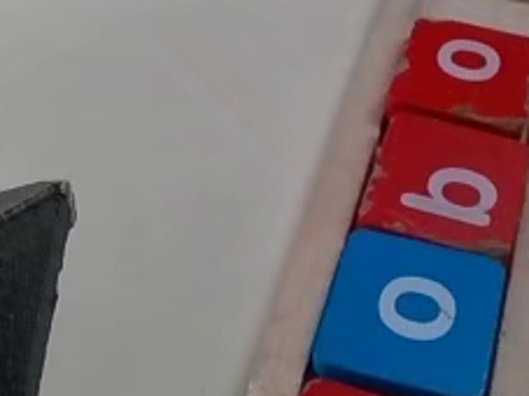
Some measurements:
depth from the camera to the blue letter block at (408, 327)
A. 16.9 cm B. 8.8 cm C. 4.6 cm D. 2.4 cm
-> A.
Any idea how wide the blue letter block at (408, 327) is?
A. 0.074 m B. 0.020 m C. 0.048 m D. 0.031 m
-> D.
